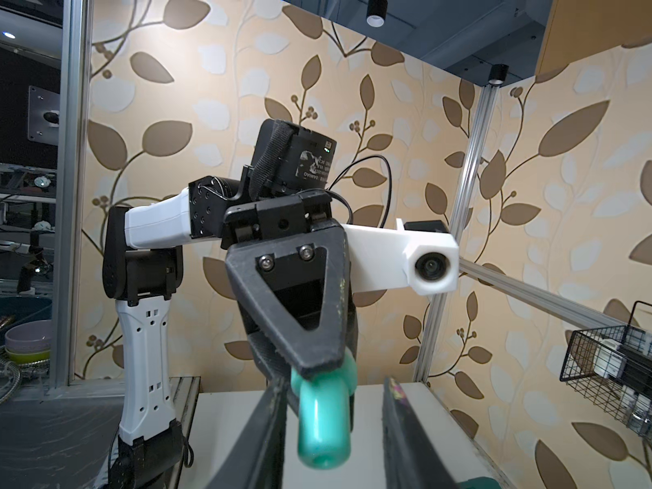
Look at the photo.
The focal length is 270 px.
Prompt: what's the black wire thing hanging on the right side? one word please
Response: basket

Prompt: Between the arm shell at <144, 338> and the point at <322, 423>, which is at greater depth? Format: JSON
Response: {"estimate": "arm shell"}

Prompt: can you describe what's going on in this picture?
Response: a black and white robot arm is holding a shiny teal object in its dark gripper over a white table, with another gripper's fingers poking in at the bottom. the walls behind have beige wallpaper with brown leaves, and there's a black wire basket on the right. some shelves and bowls are partly visible on the left.

Prompt: Where along the depth axis is the point at <390, 393>, counting from the camera (metres)? Format: JSON
Response: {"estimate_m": 0.084}

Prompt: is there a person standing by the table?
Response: no, there's nobody in view.

